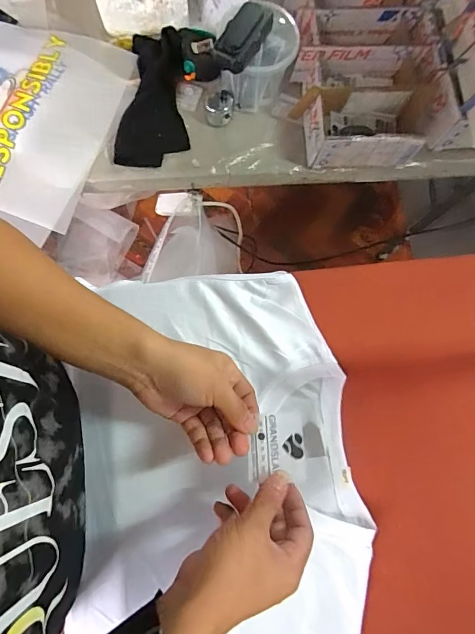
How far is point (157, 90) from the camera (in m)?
0.61
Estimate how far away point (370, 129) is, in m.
0.56
